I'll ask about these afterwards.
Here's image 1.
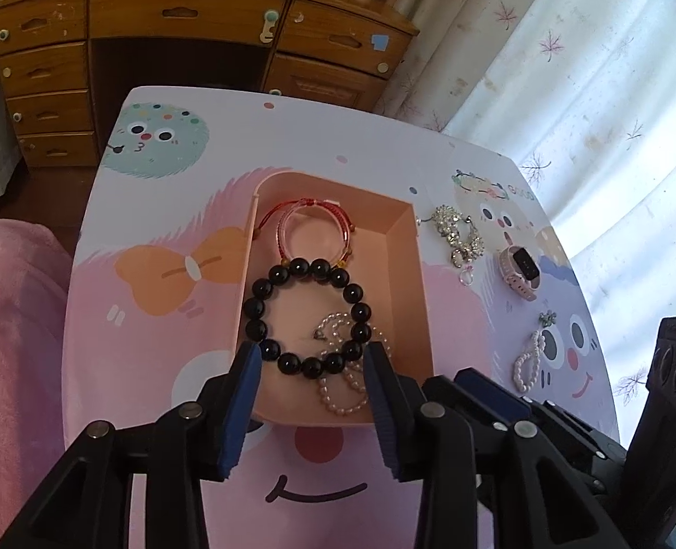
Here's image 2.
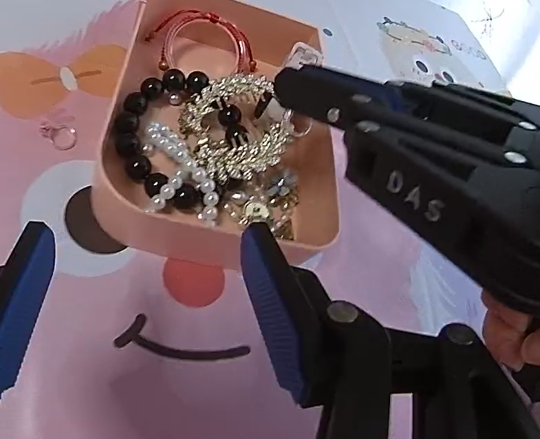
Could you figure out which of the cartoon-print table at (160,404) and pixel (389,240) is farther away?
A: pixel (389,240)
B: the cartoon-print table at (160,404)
A
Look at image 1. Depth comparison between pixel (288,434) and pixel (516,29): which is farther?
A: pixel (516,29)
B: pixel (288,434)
A
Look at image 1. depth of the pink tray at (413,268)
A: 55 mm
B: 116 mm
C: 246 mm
C
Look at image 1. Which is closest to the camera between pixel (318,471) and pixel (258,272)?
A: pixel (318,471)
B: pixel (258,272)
A
